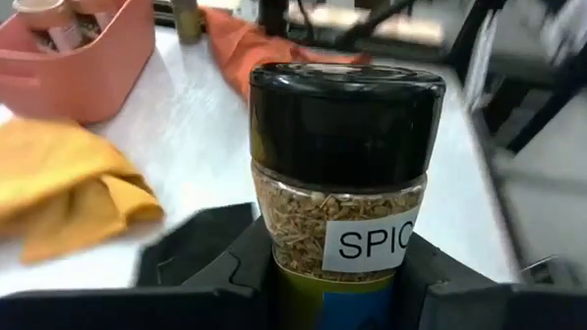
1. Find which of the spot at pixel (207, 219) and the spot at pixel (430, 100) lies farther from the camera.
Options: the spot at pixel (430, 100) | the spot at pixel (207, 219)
the spot at pixel (207, 219)
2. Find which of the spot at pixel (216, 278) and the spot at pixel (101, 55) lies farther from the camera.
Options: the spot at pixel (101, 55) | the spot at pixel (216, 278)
the spot at pixel (101, 55)
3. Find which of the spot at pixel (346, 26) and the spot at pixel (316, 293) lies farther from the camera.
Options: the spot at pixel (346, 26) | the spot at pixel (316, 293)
the spot at pixel (346, 26)
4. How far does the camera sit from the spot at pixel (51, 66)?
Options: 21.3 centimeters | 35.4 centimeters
35.4 centimeters
